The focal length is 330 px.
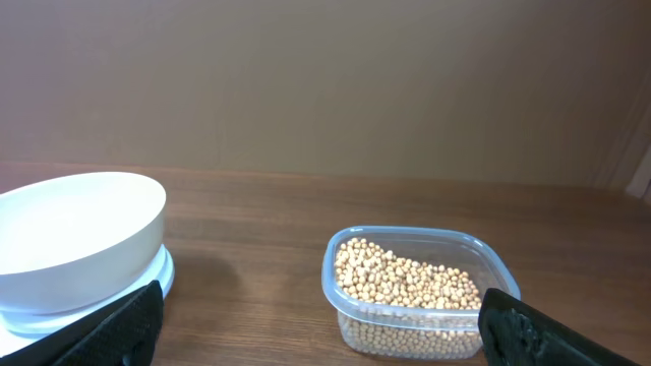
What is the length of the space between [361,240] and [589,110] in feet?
1.69

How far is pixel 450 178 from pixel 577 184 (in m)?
0.24

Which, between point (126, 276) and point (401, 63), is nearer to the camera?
point (126, 276)

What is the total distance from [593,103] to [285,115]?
1.748ft

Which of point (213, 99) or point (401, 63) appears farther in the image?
point (213, 99)

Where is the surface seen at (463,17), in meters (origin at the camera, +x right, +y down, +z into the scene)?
(0.221, -0.258, 0.513)

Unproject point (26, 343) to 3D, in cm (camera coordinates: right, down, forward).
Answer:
(-23.7, 12.9, 26.3)

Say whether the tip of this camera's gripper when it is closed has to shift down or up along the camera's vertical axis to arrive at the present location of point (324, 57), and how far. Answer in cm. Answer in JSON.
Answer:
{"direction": "up", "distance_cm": 24.3}

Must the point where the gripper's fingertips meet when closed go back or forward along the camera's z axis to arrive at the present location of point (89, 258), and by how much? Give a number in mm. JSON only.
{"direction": "forward", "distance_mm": 149}

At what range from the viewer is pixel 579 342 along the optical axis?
64 millimetres

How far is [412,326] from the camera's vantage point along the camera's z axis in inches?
9.38

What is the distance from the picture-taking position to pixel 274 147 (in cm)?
62.2

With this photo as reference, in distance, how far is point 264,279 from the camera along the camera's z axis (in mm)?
373

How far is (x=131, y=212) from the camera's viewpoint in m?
0.37

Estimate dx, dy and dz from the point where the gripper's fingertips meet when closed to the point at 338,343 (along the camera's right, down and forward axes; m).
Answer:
(0.015, 0.112, 0.205)

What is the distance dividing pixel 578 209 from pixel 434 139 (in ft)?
0.85

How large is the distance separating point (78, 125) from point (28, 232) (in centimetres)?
37.5

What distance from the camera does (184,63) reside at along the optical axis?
1.844 ft

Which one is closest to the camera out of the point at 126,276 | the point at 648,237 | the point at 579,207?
the point at 126,276

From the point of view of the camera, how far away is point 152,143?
630 millimetres

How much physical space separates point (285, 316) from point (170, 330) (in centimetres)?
10.7

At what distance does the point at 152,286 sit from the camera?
8.9 centimetres

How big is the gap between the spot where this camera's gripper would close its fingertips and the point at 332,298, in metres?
0.17

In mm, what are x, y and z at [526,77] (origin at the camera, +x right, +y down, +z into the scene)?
(342, -175, 547)

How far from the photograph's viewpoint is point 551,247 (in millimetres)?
444

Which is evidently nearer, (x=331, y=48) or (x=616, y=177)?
(x=331, y=48)

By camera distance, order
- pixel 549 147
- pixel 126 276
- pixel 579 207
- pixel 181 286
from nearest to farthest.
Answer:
pixel 126 276
pixel 181 286
pixel 579 207
pixel 549 147
